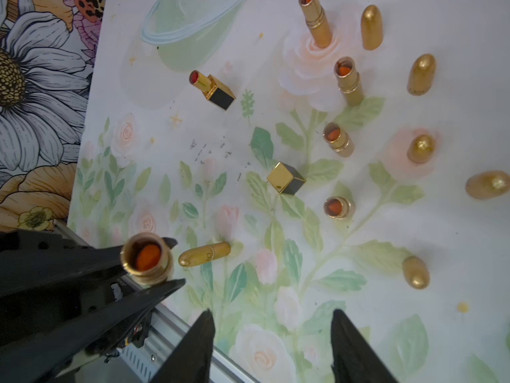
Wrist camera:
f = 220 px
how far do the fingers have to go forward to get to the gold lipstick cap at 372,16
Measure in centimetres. 18.0 cm
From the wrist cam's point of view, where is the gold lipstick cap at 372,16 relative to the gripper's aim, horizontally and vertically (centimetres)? Right by 8.7 cm / up by 12.8 cm
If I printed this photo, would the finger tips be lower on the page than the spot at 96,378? No
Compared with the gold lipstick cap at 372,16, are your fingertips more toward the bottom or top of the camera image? Bottom
